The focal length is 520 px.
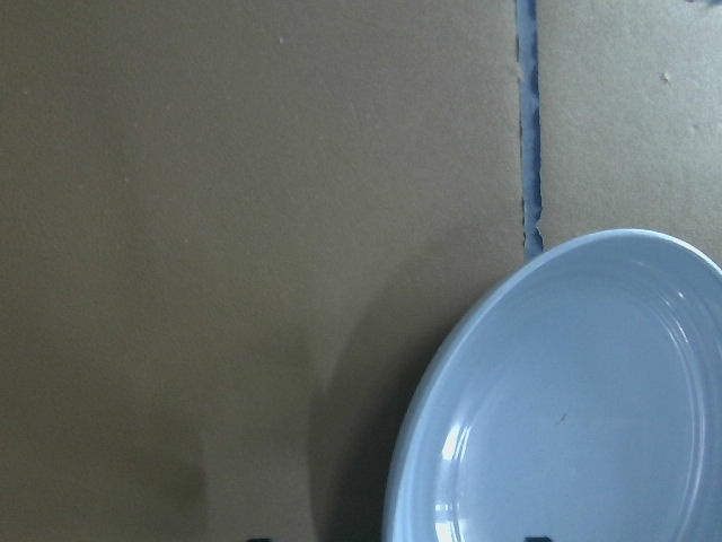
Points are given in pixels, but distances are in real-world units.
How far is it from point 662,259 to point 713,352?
6.6 cm

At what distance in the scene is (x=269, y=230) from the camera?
0.537 ft

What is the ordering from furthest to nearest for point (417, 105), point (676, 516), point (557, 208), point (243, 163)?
point (676, 516) → point (557, 208) → point (417, 105) → point (243, 163)

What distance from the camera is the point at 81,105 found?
0.14 meters

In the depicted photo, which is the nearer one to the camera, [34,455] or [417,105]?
[34,455]

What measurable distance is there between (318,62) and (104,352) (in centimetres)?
10.9

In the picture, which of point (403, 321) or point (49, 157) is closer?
point (49, 157)

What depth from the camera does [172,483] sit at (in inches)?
6.11

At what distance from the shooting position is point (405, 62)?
18.0 centimetres

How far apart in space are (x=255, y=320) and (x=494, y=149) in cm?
10.9

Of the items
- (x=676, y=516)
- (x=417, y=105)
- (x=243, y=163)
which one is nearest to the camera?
(x=243, y=163)

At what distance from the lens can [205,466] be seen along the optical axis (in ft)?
0.52

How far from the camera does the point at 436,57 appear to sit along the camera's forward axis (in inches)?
7.27

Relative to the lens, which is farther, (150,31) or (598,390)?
(598,390)

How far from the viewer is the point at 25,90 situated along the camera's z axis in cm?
13.5

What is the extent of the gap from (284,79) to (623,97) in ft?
0.49

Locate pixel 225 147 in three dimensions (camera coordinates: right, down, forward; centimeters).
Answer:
(-4.1, -3.8, 15.7)

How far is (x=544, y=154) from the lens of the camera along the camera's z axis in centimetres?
20.7

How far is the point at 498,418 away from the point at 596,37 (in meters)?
0.16

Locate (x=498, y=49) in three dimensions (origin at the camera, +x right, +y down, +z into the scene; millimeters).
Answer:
(51, -84, 195)

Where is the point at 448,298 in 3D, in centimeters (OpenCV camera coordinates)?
(3.2, 0.9, 19.2)

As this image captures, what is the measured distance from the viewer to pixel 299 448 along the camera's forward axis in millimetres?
171

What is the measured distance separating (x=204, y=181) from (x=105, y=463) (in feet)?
0.28
